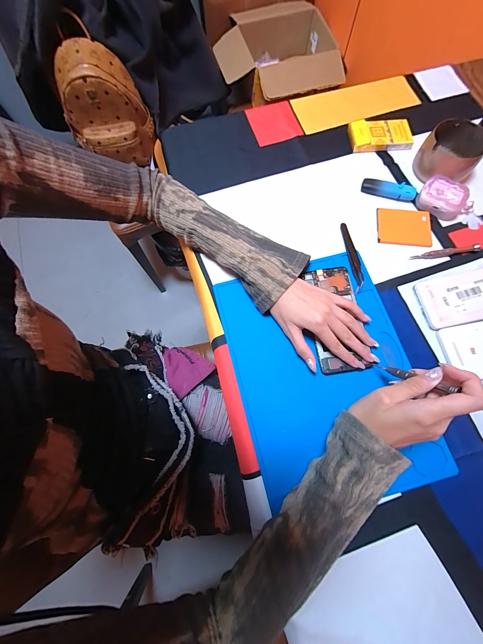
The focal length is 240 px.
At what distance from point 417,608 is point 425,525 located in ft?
0.256

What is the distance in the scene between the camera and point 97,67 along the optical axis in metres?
0.656

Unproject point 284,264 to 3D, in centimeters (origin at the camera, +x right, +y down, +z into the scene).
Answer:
(5.8, -7.2, 33.6)

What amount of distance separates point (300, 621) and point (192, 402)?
32.8 centimetres

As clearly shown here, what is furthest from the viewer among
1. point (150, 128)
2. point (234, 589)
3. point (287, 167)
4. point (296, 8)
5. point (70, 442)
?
point (296, 8)

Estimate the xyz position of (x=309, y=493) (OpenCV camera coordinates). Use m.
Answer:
(0.070, 0.179, 0.233)

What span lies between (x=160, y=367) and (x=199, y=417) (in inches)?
4.97

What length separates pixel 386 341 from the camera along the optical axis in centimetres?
33.4

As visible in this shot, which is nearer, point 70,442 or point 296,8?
point 70,442

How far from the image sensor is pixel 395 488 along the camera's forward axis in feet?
0.886

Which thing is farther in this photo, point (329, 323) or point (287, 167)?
point (287, 167)

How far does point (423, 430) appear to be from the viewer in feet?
0.676

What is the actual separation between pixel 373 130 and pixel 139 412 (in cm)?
62.3

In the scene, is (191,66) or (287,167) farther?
(191,66)

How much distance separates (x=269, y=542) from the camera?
0.227 m

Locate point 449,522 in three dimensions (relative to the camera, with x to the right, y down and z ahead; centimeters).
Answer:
(24.0, 23.4, 25.7)

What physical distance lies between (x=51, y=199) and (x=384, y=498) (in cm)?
50.0

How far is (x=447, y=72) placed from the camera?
1.721 feet

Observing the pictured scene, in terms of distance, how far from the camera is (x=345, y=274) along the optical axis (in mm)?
361

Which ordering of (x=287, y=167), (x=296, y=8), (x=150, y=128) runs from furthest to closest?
(x=296, y=8) > (x=150, y=128) > (x=287, y=167)

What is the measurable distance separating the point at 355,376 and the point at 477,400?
13.2cm

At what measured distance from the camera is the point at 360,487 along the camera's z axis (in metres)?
0.230

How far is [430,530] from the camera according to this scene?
0.836 feet
